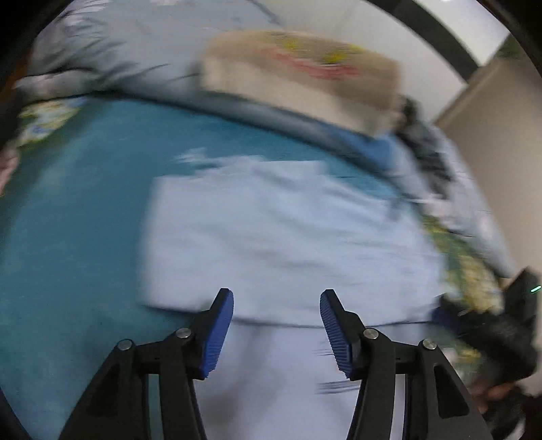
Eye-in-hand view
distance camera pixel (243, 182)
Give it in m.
~0.234 metres

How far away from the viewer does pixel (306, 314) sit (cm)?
~19.1 centimetres

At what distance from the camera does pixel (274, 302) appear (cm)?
~18.6 centimetres

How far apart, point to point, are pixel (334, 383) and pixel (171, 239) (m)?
~0.215 metres

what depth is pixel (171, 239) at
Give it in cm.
~18.0 centimetres

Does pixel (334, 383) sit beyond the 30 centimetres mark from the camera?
no

